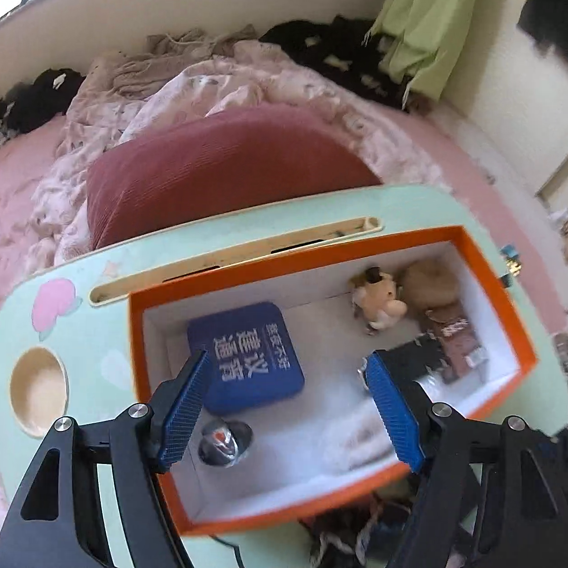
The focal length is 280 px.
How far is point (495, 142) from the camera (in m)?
0.65
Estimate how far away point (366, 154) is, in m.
0.57
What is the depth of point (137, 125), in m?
0.42
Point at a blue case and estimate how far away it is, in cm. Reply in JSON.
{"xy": [247, 342], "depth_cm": 17.6}
